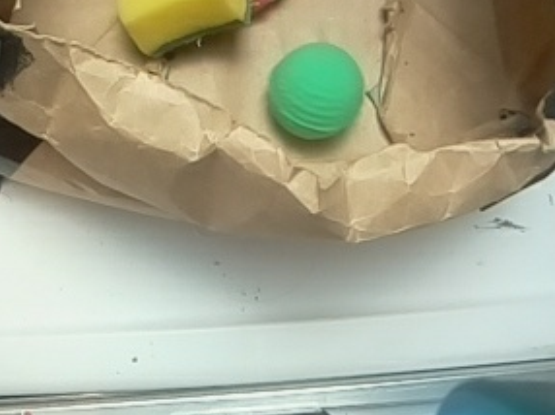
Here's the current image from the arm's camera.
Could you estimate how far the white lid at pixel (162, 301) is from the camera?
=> Roughly 28.9 centimeters.
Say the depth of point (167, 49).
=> Roughly 27.9 centimeters.
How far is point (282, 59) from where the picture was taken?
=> Roughly 27.7 centimeters.
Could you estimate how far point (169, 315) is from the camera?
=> Roughly 28.9 centimeters.
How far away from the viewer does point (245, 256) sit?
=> Roughly 29.6 centimeters.
